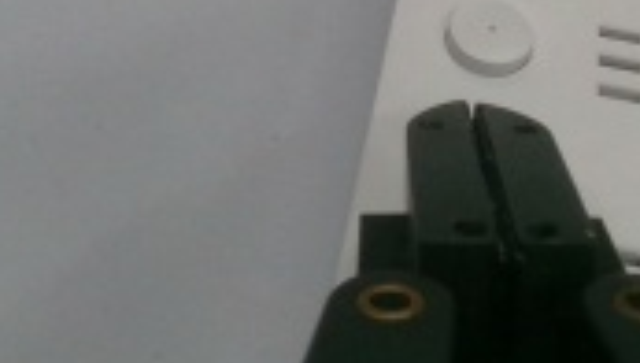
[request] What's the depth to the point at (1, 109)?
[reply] 15.7 cm
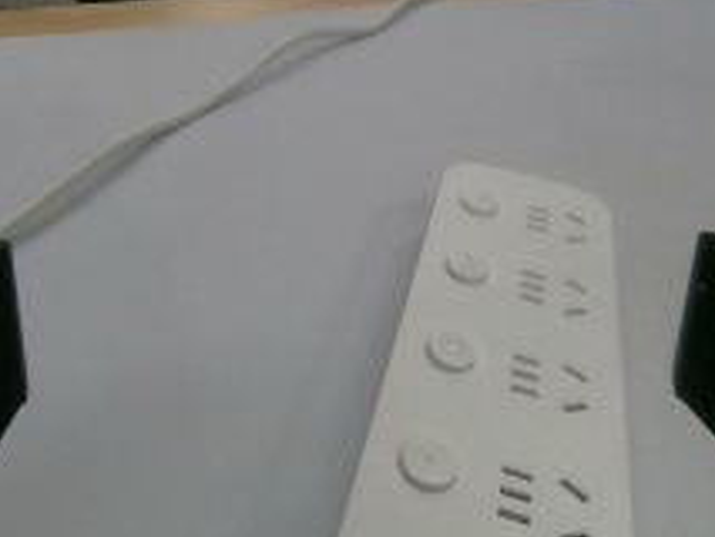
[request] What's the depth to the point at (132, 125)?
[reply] 34.8 cm
